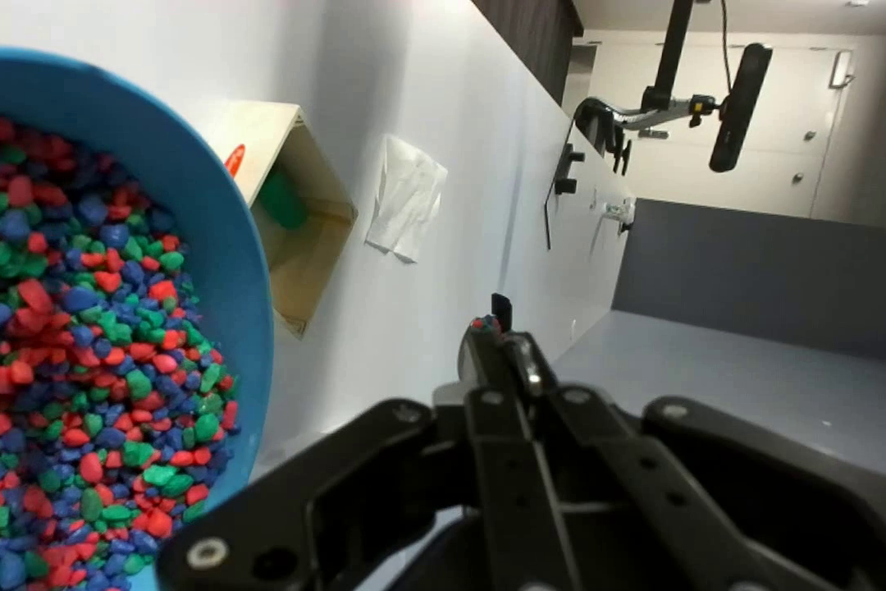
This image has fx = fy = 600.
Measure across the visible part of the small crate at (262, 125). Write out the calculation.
True size ≈ 15.8 cm
Opposite edges: (253, 101), (325, 286)
Size in pixels = √((325 - 253)² + (286 - 101)²) = 199 px
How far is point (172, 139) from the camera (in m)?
0.169
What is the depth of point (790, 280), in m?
3.282
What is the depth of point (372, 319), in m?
0.736
